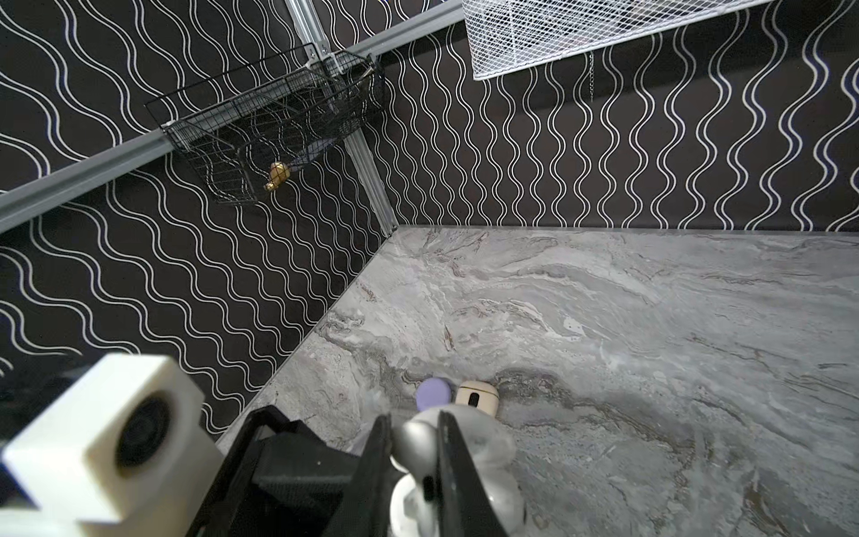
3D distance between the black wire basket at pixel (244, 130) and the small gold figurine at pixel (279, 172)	17 cm.
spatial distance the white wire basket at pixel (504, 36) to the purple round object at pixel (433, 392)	45 cm.
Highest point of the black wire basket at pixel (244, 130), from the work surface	42 cm.
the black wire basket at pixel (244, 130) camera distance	55 cm.
